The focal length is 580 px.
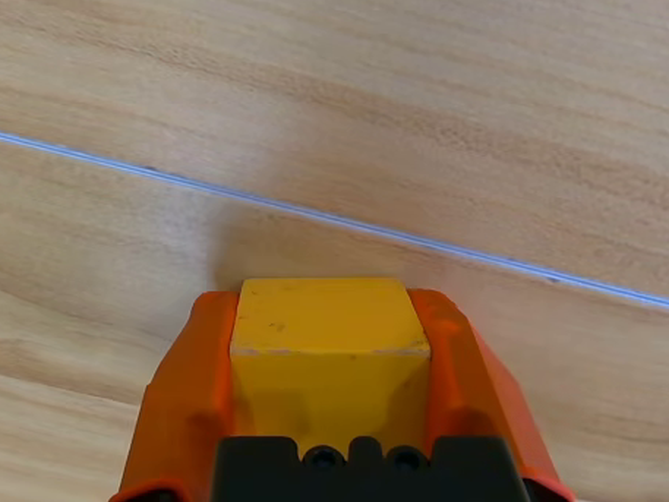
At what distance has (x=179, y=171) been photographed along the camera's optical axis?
136 mm

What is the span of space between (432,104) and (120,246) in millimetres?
83

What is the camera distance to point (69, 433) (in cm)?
15.8

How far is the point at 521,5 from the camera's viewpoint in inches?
5.03

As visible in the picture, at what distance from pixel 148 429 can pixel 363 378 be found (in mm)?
42

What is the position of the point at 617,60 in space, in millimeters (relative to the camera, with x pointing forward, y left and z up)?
(133, -63, 42)

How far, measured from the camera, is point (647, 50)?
132mm

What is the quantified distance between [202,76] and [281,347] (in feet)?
0.209

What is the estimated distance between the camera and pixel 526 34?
0.130 m

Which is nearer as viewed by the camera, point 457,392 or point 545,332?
point 457,392

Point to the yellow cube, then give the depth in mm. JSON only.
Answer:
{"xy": [330, 341], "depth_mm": 113}

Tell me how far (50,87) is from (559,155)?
0.390 ft

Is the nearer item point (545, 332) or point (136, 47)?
point (136, 47)

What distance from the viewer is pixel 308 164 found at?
0.136 meters

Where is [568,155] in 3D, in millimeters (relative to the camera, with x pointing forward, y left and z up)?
(139, -55, 22)

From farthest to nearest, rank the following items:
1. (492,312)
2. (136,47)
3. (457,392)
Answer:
(492,312), (136,47), (457,392)

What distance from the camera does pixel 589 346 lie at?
156mm

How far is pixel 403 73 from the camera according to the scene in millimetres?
131
